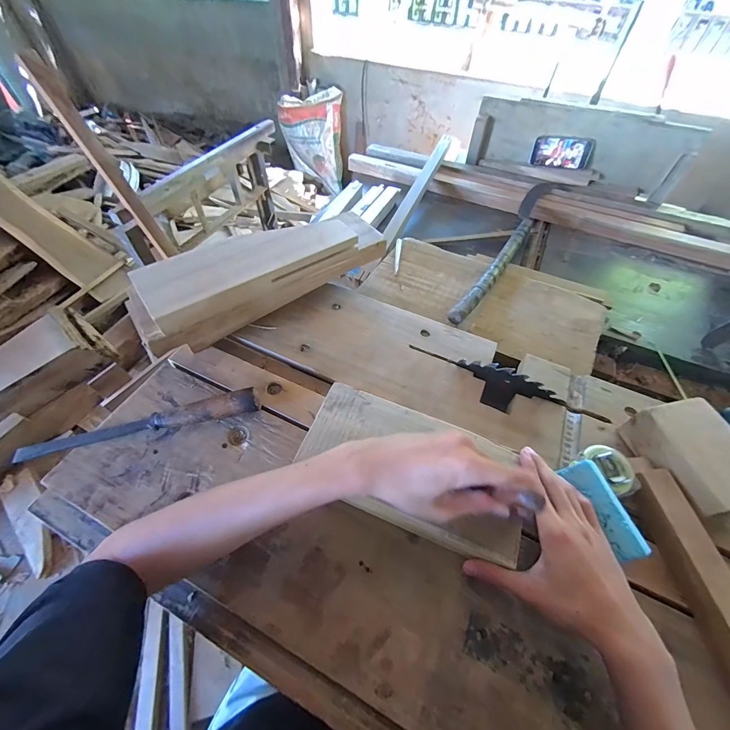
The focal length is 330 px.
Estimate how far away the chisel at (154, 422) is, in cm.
44.0
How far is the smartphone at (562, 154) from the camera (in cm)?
92.6
